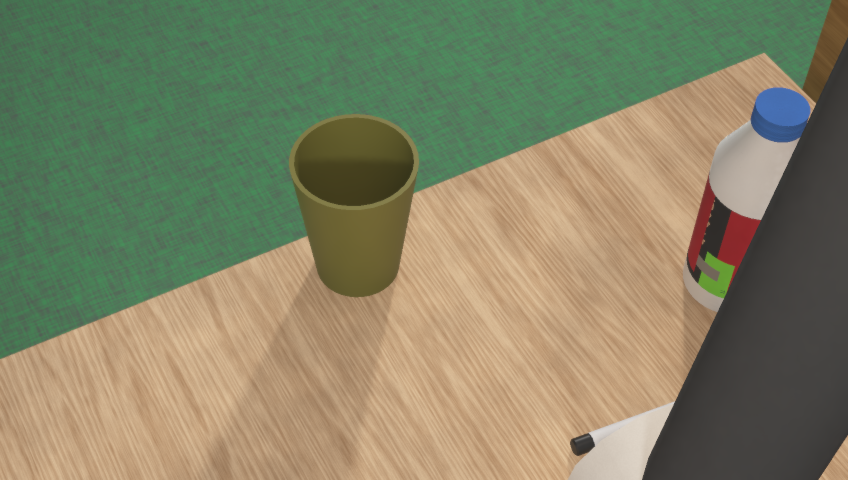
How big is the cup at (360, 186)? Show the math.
Actual size ≈ 11.3 cm
Opposite edges: (341, 115), (387, 286)
Size in pixels = sqrt((387 - 341)^2 + (286 - 115)^2) = 177 px
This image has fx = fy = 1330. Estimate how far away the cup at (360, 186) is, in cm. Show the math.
Distance = focal length * actual size / size in pixels = 1330 * 11.3 / 177 = 84.9 cm
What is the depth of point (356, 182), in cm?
83.5
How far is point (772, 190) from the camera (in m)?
0.745
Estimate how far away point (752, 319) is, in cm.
48.9
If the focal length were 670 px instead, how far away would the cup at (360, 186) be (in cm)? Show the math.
Distance = focal length * actual size / size in pixels = 670 * 11.3 / 177 = 42.8 cm
